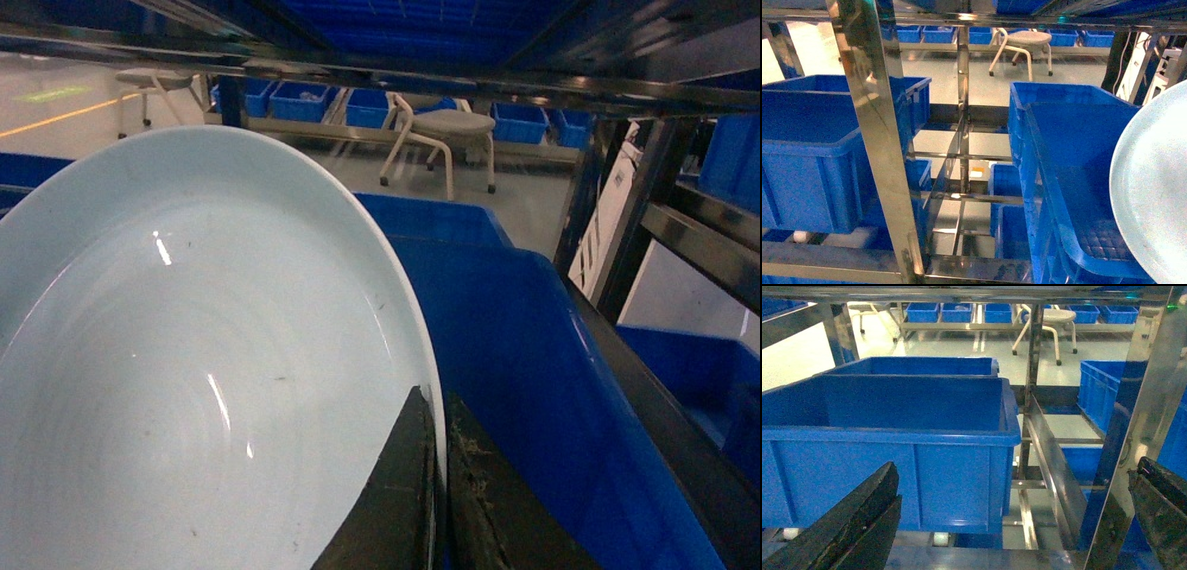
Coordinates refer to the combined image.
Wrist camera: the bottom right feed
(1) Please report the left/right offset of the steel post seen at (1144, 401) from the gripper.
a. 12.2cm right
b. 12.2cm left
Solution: a
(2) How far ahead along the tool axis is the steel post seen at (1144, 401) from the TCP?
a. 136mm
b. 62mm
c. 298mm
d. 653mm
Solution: a
